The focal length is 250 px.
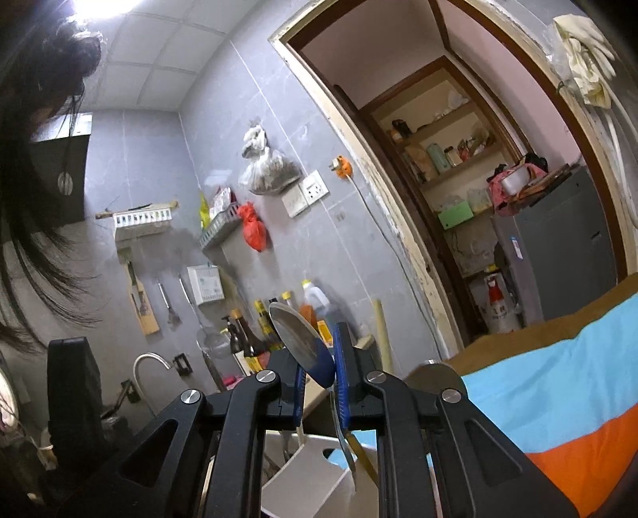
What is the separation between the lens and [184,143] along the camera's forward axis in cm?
112.3

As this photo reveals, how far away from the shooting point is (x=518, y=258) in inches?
31.75

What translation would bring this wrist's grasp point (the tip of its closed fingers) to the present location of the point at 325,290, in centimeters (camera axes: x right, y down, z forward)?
(2.7, 4.4, 68.6)

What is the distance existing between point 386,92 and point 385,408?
214.1 cm

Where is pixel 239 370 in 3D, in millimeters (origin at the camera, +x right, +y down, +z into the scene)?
(-315, 424, 896)

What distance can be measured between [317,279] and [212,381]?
1.876 feet

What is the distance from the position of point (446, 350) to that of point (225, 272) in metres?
0.925

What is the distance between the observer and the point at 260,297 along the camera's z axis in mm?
1004

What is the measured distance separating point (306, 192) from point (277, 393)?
0.743 meters

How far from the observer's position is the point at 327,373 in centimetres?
9.4

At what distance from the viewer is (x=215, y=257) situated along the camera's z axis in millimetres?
1054

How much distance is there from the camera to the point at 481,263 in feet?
4.989

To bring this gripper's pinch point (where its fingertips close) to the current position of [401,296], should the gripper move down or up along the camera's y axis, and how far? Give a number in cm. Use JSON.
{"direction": "down", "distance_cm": 5.1}

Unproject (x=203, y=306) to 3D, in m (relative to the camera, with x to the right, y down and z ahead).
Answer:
(-0.457, 0.164, 0.913)

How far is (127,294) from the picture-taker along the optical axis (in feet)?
2.286

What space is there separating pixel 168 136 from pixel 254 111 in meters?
0.637

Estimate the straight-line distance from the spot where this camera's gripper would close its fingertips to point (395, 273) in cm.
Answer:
58.5

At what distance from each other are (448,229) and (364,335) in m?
1.314

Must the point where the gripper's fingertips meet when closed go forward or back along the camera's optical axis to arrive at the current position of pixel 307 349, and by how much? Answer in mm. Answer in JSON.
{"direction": "back", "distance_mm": 36}

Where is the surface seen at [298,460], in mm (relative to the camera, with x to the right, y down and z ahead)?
(-15, 155, 150)

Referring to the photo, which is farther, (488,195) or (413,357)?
(488,195)

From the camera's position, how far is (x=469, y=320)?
5.250 feet

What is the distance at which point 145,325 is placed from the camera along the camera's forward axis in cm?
70.8

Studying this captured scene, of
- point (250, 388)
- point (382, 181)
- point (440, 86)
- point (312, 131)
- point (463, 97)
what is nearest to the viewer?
point (250, 388)

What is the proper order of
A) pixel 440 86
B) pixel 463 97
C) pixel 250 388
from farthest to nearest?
pixel 440 86, pixel 463 97, pixel 250 388

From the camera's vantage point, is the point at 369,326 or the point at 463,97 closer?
the point at 369,326

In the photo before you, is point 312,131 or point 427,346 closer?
point 427,346
